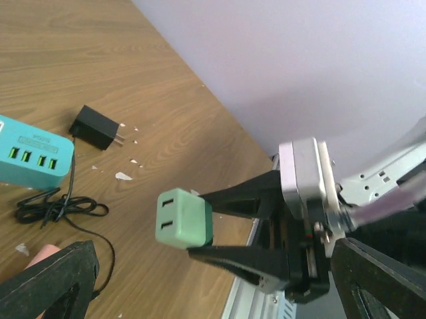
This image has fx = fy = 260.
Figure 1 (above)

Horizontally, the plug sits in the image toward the left.
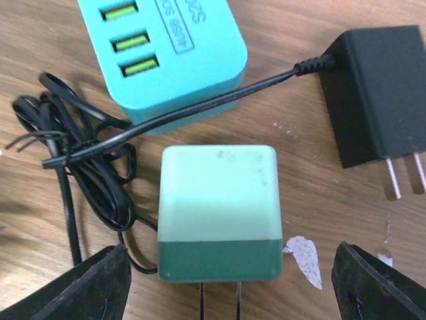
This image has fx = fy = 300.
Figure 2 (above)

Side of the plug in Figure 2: right.
